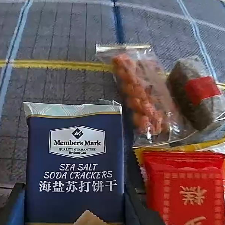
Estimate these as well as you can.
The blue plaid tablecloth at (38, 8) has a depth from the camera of 23.3 centimetres.
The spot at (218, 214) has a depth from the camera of 12.6 centimetres.
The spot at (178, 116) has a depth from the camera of 16.9 centimetres.
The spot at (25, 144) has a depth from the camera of 15.3 centimetres.
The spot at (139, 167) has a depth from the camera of 16.1 centimetres.
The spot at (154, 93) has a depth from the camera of 17.3 centimetres.
